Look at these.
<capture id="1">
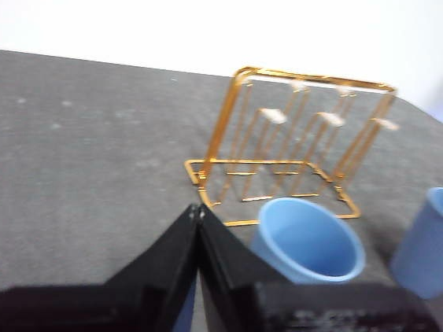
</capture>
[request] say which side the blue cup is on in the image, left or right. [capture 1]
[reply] Right
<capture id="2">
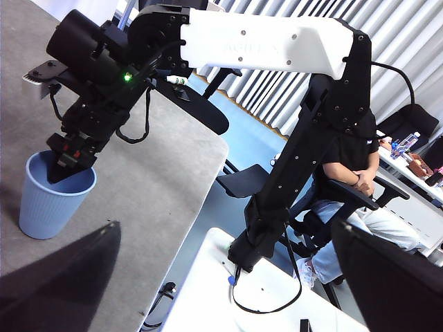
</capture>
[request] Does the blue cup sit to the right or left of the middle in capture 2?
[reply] Left
